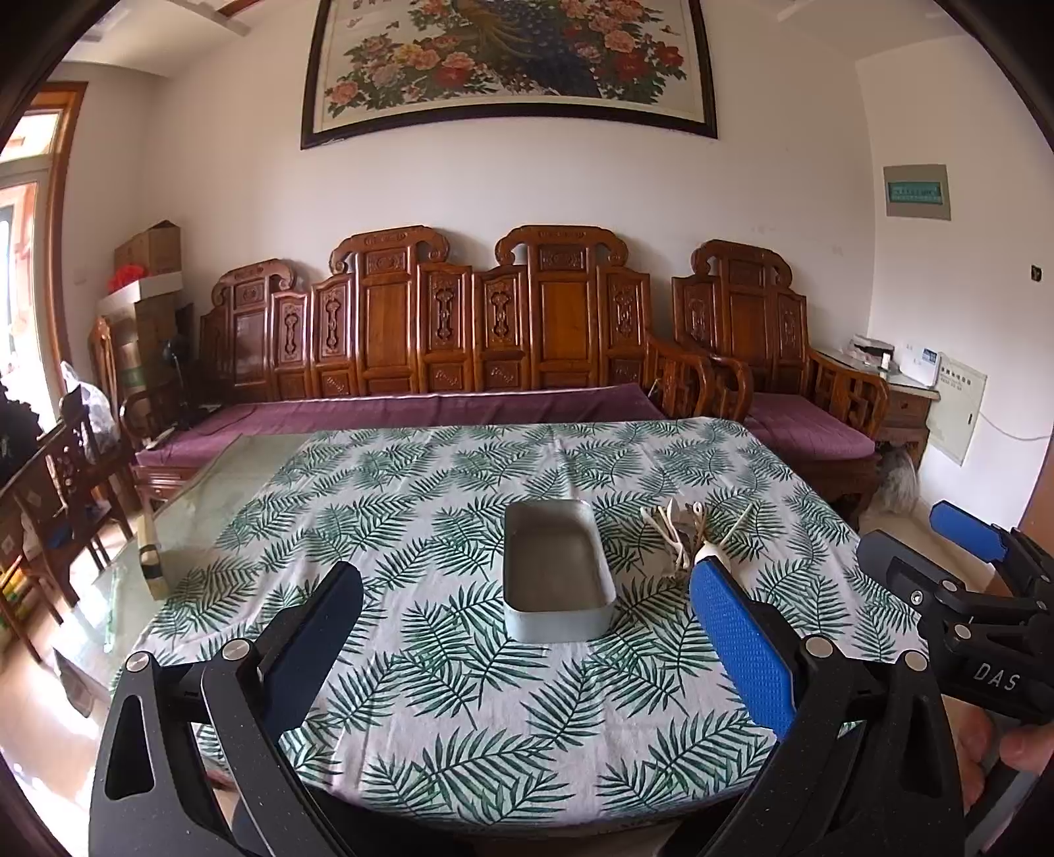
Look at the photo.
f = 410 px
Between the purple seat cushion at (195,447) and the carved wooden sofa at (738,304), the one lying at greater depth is the carved wooden sofa.
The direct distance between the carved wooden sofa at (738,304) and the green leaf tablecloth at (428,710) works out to 69.2 in.
